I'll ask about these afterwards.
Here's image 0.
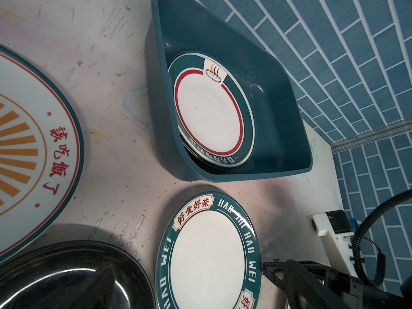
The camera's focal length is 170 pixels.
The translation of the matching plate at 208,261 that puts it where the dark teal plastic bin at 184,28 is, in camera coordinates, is 1.4 inches left, 13.1 inches up and 1.2 inches forward.
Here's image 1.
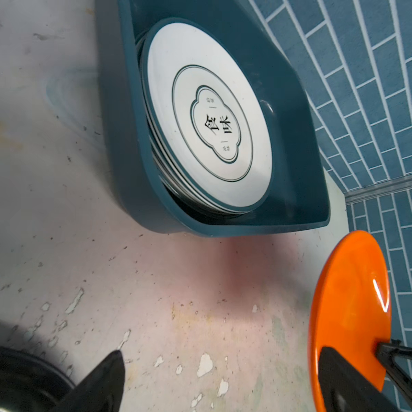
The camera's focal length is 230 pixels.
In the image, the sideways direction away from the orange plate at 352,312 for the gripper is left.
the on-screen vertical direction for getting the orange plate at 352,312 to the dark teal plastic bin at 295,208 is up
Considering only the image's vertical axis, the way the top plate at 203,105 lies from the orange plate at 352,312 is up.
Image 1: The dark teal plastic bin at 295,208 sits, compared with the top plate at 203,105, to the right in the photo.
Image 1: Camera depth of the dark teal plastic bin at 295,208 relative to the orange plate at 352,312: farther.
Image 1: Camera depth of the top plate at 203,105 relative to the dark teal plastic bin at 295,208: closer.
